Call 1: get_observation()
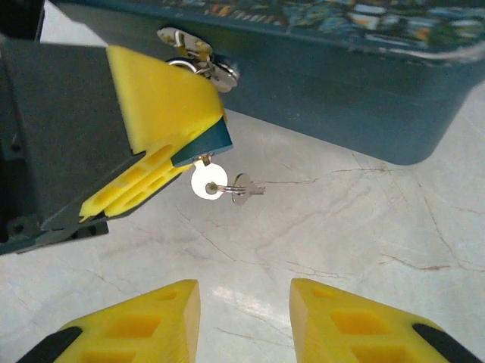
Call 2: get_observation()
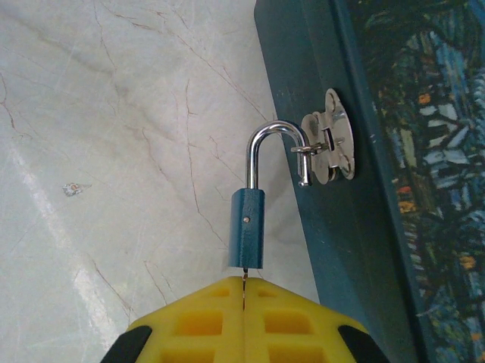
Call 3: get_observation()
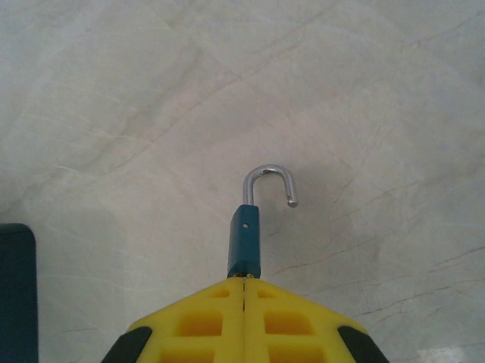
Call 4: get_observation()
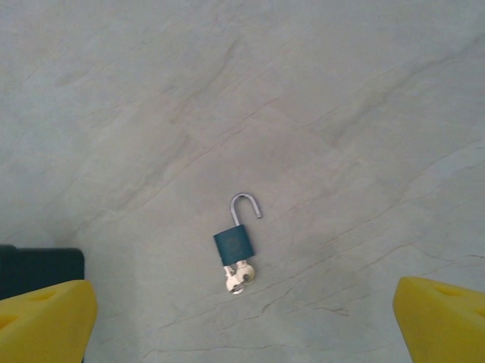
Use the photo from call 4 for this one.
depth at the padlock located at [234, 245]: 22.0 cm.
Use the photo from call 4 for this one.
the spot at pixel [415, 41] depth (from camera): 22.7 cm.
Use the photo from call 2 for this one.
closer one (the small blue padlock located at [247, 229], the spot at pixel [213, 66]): The small blue padlock located at [247, 229].
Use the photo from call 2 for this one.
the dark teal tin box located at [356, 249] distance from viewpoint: 8.2 cm.
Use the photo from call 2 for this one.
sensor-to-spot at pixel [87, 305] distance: 12.5 cm.
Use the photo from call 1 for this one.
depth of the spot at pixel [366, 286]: 15.9 cm.
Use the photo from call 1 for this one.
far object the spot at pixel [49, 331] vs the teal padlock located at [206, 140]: The spot at pixel [49, 331].
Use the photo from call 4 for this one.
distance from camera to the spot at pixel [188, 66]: 27.2 cm.
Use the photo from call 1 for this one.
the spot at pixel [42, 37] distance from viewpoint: 31.2 cm.
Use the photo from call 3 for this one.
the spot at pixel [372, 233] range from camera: 12.5 cm.
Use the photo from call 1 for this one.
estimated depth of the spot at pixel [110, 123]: 8.7 cm.
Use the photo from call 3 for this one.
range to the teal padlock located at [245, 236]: 10.4 cm.
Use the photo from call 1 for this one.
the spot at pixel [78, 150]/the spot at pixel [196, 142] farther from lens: The spot at pixel [196, 142].
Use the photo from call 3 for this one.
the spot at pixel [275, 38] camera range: 13.7 cm.
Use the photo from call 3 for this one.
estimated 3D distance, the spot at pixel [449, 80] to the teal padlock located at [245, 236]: 10.3 cm.
